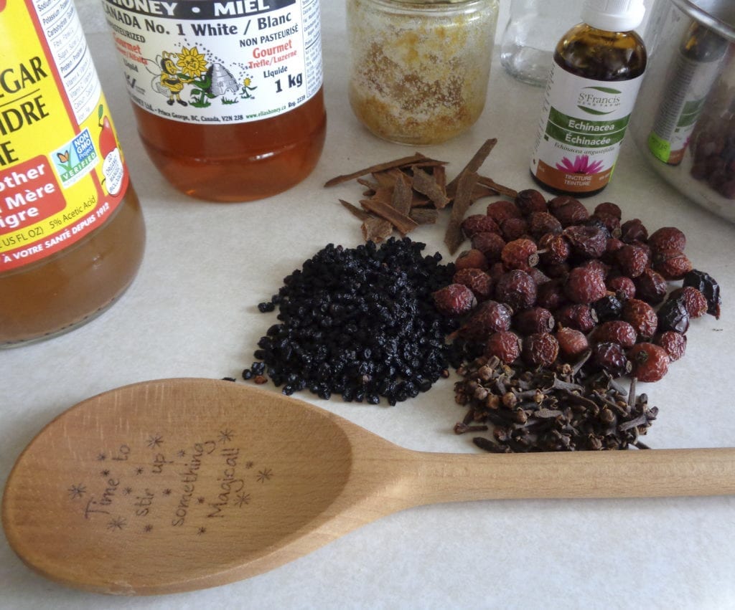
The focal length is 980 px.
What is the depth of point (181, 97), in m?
0.384
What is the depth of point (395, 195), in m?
0.439
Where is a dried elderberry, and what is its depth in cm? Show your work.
Pixel: (359, 325)
Edges: (245, 370), (450, 280)
Size in pixels = sqrt((450 - 245)**2 + (370 - 280)**2) = 224 px
Actual size ~ 8.6 cm
Distance = focal length * actual size / size in pixels = 980 * 8.6 / 224 = 37.6 cm
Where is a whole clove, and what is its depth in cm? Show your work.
Pixel: (550, 408)
Edges: (456, 398), (654, 418)
Size in pixels = sqrt((654 - 456)**2 + (418 - 398)**2) = 199 px
Actual size ~ 7.1 cm
Distance = focal length * actual size / size in pixels = 980 * 7.1 / 199 = 35.0 cm
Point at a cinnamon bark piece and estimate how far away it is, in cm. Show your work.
Pixel: (383, 167)
Edges: (324, 183), (445, 161)
Size in pixels = sqrt((445 - 324)**2 + (183 - 161)**2) = 123 px
Actual size ~ 5.7 cm
Distance = focal length * actual size / size in pixels = 980 * 5.7 / 123 = 45.4 cm
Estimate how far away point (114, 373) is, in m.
0.370
